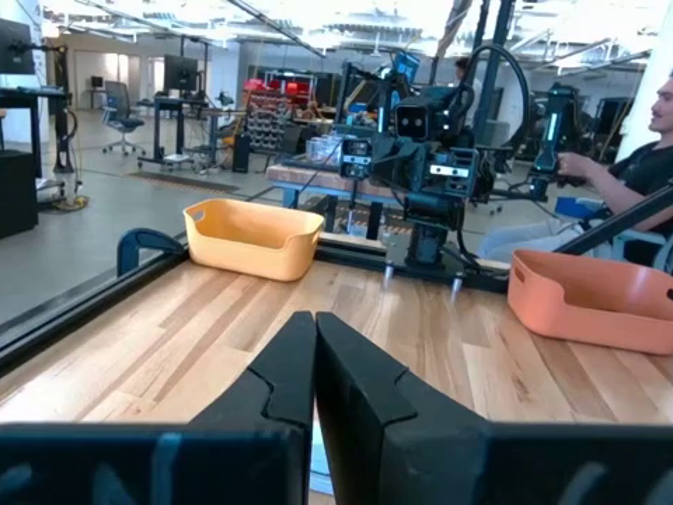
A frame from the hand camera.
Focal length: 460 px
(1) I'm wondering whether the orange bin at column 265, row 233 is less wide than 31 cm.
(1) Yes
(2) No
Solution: (1)
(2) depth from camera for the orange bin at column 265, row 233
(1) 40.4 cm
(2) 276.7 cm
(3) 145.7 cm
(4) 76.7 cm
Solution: (4)
